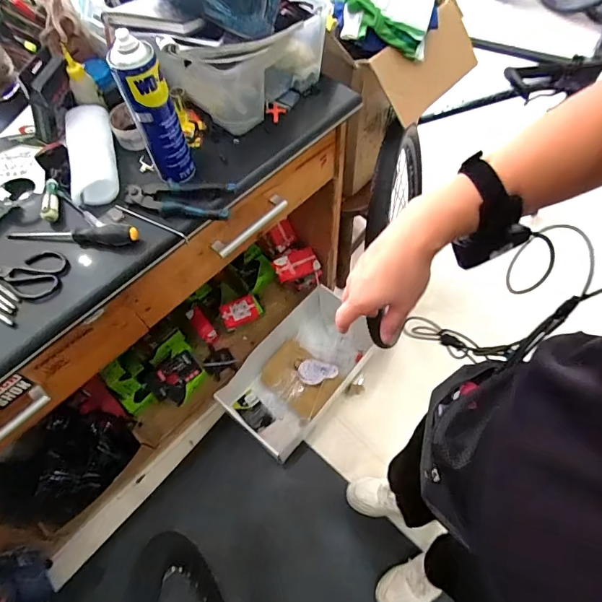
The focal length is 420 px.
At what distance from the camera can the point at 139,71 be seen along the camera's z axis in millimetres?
576

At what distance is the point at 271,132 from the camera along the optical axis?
81.4cm

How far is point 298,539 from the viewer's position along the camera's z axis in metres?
1.297

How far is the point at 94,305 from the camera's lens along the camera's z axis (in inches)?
26.65

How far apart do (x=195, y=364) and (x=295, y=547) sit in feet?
2.084

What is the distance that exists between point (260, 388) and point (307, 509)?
40.6 centimetres

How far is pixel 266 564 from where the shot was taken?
1.260m

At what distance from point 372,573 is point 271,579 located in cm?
29.8

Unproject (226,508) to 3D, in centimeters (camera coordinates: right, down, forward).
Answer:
(-23.1, 64.2, 130.9)

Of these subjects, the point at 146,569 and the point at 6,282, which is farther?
the point at 146,569

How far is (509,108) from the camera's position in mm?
1543

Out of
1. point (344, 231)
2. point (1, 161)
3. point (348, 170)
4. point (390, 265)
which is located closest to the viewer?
point (390, 265)

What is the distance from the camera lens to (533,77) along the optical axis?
1147mm

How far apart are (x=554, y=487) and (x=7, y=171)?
917 mm

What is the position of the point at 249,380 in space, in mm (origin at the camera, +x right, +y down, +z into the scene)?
(-173, 265, 1417)

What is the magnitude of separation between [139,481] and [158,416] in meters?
0.214

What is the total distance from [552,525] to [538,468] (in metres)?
0.036

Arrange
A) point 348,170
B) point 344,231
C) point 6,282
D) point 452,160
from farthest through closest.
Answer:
point 452,160 > point 344,231 > point 348,170 > point 6,282

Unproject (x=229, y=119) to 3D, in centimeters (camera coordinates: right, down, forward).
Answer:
(-13.2, -33.6, 78.4)

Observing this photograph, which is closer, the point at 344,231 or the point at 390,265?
the point at 390,265

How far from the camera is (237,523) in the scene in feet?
4.264

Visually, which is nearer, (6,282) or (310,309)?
(6,282)

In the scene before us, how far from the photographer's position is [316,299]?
1.443m
